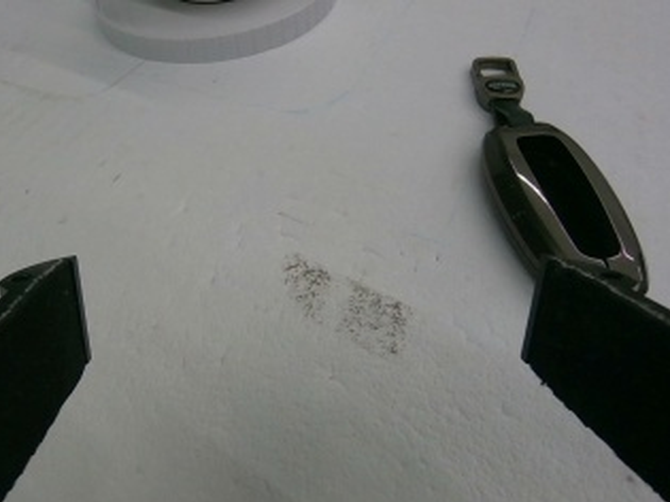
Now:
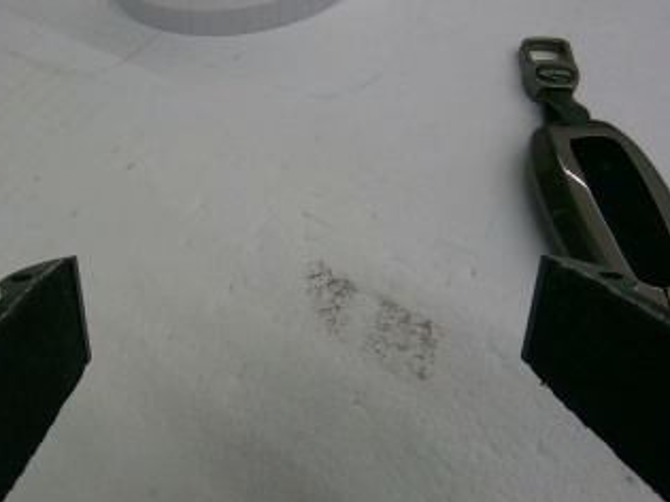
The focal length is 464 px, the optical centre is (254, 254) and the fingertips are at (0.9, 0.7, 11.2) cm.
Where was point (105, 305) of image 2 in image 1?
[93, 300]
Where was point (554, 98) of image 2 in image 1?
[502, 106]
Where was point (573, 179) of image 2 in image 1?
[523, 181]
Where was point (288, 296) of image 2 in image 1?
[266, 286]
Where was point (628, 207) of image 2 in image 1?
[571, 195]
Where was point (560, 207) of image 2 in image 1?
[519, 209]
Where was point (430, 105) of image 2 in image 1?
[393, 116]
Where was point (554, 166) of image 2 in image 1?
[506, 169]
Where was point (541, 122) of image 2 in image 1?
[491, 126]
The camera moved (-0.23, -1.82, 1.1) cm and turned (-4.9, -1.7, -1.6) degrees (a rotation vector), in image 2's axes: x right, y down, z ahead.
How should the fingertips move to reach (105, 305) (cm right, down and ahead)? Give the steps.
In image 1: (93, 300)
Lens distortion: small
With the camera's turn undone = (93, 300) rotated by (4.9, 1.7, 1.6) degrees = (108, 256)
Parallax in y = 256 - 305 = -49 px
Pixels from centre = 256 - 254 = 2 px
Depth = (focal length * move down - pixels from centre * move ahead) / parallax = (464 * (-1.82) - 2 * 1.1) / (-49) = (-844.48 - 2.2) / (-49) = -846.68 / (-49) = 17.3 cm
Right of the camera = (x - centre x) * depth / focal length = (105 - 254) * 17.3 / 464 = -5.6 cm
Down from the camera = (y - centre y) * depth / focal length = (305 - 254) * 17.3 / 464 = 1.9 cm
From the fingertips = (right, down, depth) - fingertips = (-5.6, 1.9, 17.3) - (0.9, 0.7, 11.2) = (-6.5, 1.2, 6.1) cm
Would the fingertips close on that exact spot? no
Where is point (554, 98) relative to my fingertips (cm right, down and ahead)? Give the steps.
In image 1: (502, 106)
Lens distortion: small
With the camera's turn undone = (502, 106) rotated by (4.9, 1.7, 1.6) degrees = (533, 66)
Parallax in y = 66 - 98 = -32 px
Pixels from centre = 66 - 254 = -188 px
Depth = (focal length * move down - pixels from centre * move ahead) / parallax = (464 * (-1.82) - (-188) * 1.1) / (-32) = (-844.48 - (-206.8)) / (-32) = -637.68 / (-32) = 19.9 cm
Right of the camera: about 13.0 cm
Down from the camera: about -6.8 cm
From the fingertips = (right, down, depth) - fingertips = (13.0, -6.8, 19.9) - (0.9, 0.7, 11.2) = (12.1, -7.5, 8.7) cm
Would the fingertips close on that exact spot? no
